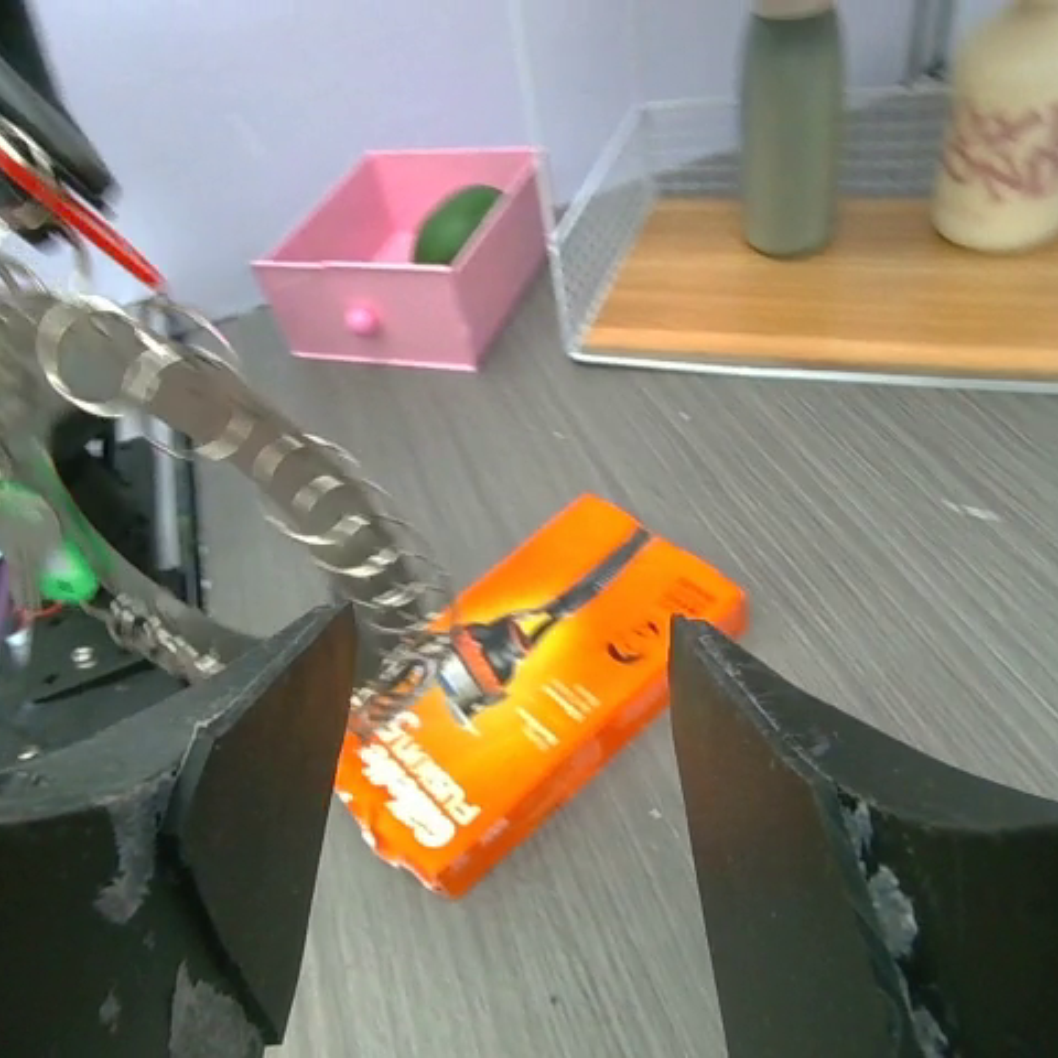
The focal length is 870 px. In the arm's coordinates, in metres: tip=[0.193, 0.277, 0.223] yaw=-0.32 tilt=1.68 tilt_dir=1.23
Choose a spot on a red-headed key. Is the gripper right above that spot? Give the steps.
Red-headed key: pixel (38, 190)
Going straight down, the gripper lands at: (622, 1013)
Offset right in the picture ≈ -0.077 m
Offset up in the picture ≈ 0.063 m
Picture right, in the arm's axes = (cos(yaw), sin(yaw)) = (cos(-0.32), sin(-0.32)) = (0.949, -0.315)
Picture up, in the arm's axes = (-sin(yaw), cos(yaw)) = (0.315, 0.949)
Move = offset right * picture right + offset up * picture up = -0.077 * (0.949, -0.315) + 0.063 * (0.315, 0.949) = (-0.053, 0.084) m
Target = tip + move = (0.193, 0.277) + (-0.053, 0.084) = (0.140, 0.361) m
Distance to move = sqrt((-0.053)^2 + 0.084^2) = 0.099 m
Lined up (within 0.02 m)? 0.099 >= 0.02, so no
